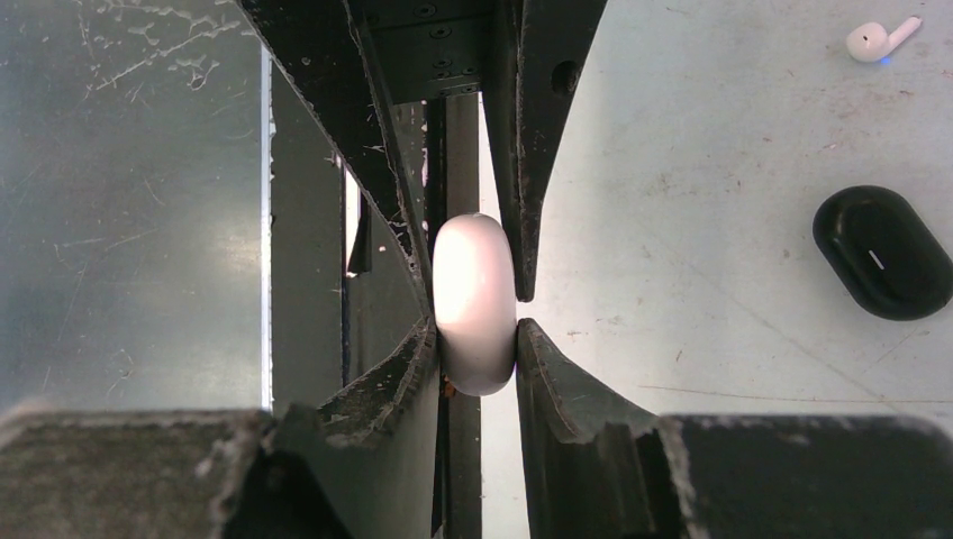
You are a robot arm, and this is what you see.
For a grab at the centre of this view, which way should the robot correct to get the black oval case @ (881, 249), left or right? right
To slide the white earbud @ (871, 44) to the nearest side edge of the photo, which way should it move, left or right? right
